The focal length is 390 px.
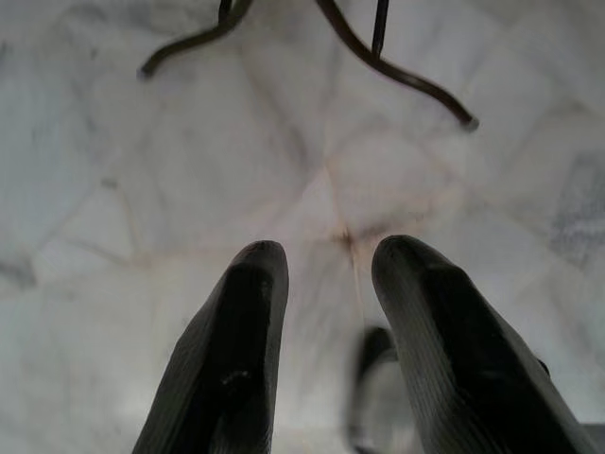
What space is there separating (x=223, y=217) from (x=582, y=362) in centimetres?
64.6

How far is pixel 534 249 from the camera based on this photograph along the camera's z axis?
66.0 centimetres

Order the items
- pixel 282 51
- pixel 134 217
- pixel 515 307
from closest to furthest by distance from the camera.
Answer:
pixel 515 307
pixel 134 217
pixel 282 51

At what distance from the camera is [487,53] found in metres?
0.818

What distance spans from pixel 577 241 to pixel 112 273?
82.1 centimetres

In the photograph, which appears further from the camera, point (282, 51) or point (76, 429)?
point (282, 51)

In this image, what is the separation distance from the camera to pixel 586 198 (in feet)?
2.323

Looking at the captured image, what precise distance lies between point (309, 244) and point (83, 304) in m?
0.418

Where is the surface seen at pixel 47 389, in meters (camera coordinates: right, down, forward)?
(-0.449, 0.283, 0.669)

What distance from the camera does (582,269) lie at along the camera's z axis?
646 millimetres

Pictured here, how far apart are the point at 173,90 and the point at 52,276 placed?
0.433 meters

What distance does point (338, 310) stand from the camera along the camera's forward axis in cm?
65.5

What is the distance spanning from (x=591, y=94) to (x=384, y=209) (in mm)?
549

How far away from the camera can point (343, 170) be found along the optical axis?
698 mm

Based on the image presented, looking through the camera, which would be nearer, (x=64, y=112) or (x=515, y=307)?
(x=515, y=307)

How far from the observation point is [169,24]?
838mm

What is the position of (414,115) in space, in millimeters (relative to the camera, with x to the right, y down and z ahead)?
(209, -211, 733)

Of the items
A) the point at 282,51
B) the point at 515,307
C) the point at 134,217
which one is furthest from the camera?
the point at 282,51

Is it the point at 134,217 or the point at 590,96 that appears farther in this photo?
the point at 590,96

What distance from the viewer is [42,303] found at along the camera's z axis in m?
0.693

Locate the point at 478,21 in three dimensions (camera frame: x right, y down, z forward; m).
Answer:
(0.376, -0.445, 0.828)

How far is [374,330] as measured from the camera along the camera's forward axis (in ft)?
2.121

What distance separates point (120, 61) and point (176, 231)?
1.400ft
